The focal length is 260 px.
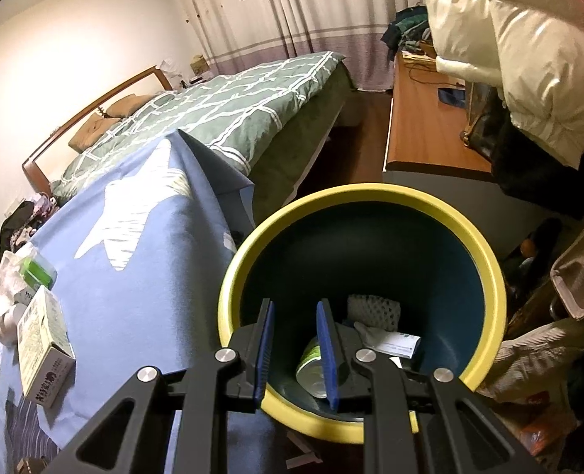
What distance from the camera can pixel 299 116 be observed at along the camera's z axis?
1078mm

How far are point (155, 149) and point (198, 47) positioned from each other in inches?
134.85

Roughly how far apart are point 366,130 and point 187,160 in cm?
186.3

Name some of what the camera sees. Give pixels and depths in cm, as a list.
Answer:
- yellow bin [492,263]: 15.7 cm

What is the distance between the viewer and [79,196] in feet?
1.13

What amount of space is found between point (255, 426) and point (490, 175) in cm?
56.2

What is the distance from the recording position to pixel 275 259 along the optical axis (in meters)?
0.26

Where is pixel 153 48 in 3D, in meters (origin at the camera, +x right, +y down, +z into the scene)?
(-1.689, -2.328, 2.122)

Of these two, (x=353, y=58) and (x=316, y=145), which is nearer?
(x=316, y=145)

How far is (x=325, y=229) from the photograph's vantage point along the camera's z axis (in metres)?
0.28

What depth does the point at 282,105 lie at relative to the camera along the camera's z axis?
36.63 inches

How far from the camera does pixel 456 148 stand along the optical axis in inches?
18.36

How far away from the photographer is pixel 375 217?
262 mm

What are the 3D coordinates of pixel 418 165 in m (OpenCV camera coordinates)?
(0.259, -0.148, 0.465)

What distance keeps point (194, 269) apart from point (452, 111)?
80.4 centimetres

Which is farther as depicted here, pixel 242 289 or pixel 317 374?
pixel 317 374

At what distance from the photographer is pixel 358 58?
6.936 ft

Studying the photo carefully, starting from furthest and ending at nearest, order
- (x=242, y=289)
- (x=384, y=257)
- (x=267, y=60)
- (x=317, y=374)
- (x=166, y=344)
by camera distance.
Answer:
(x=267, y=60)
(x=384, y=257)
(x=317, y=374)
(x=242, y=289)
(x=166, y=344)
